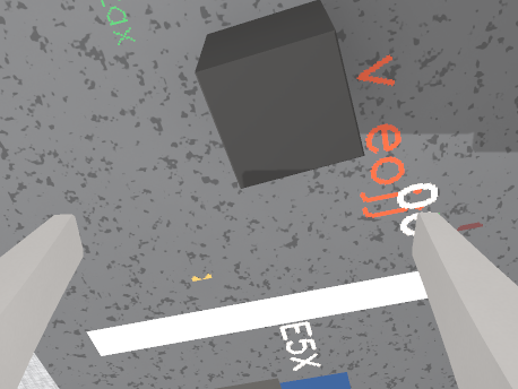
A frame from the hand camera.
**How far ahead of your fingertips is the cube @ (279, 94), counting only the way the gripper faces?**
~2.4 cm

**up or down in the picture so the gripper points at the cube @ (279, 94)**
up

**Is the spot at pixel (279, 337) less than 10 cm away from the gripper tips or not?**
nope

